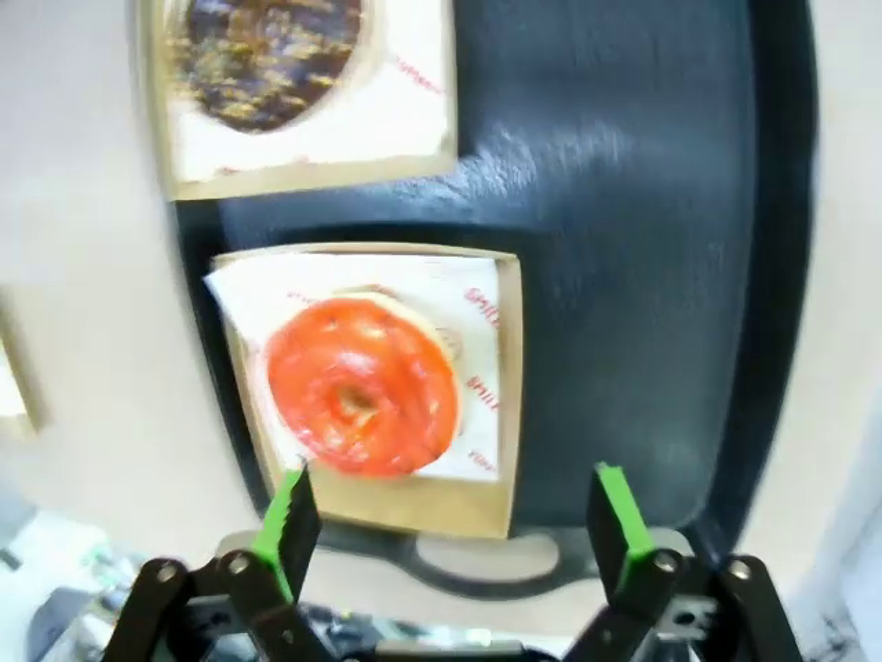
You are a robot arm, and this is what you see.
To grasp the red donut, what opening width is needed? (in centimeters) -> 9.2
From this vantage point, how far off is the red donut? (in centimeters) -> 21.6
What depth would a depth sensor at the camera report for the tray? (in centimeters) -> 19.6
